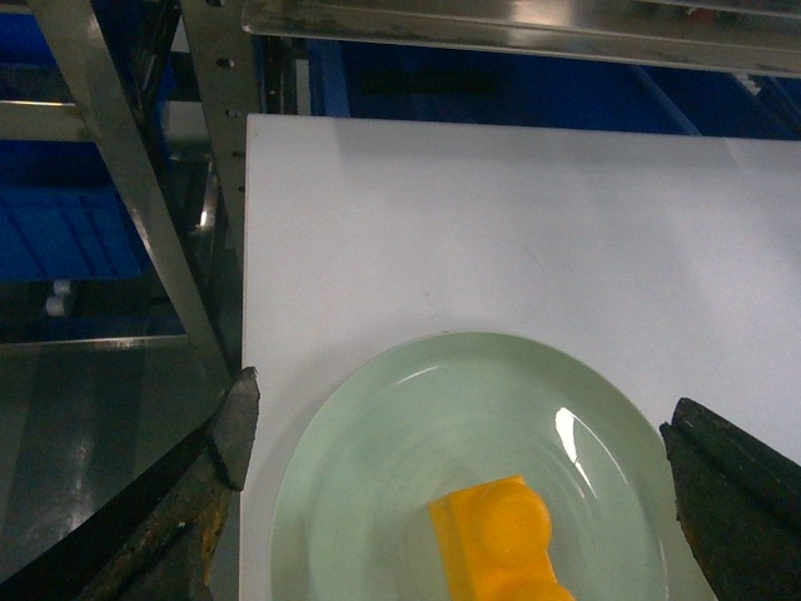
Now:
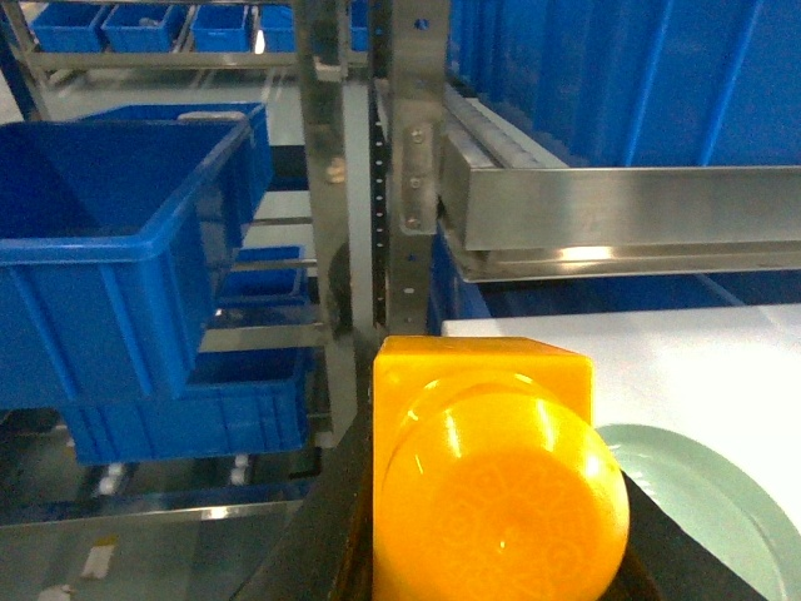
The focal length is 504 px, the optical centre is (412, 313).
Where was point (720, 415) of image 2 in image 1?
[637, 296]
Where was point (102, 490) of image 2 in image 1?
out of view
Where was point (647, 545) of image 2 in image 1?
on the gripper
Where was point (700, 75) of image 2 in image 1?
out of view
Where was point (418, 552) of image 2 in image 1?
moved
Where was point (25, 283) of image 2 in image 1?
out of view
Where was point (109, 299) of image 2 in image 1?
out of view
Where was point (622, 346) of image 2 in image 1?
[523, 179]
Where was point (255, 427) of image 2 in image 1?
[72, 248]
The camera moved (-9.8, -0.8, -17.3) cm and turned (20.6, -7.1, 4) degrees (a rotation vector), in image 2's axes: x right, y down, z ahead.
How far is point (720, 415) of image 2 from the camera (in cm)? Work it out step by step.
In image 1: (637, 296)
Lens distortion: small
With the camera's turn undone = (637, 296) rotated by (-20.6, 7.1, -4) degrees = (736, 468)
Shift in y = 468 - 415 = 53 px
Pixels from centre = 468 - 313 = 155 px
Depth = (focal length × move down - pixels from centre × move ahead) / shift = (504 × (-0.8) - 155 × (-17.3)) / 53 = (-403.2 - (-2681.5)) / 53 = 2278.3 / 53 = 43.0 cm
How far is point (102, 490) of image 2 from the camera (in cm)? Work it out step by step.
In image 1: out of view, so can't triangulate
Estimated depth ≈ 86.5 cm
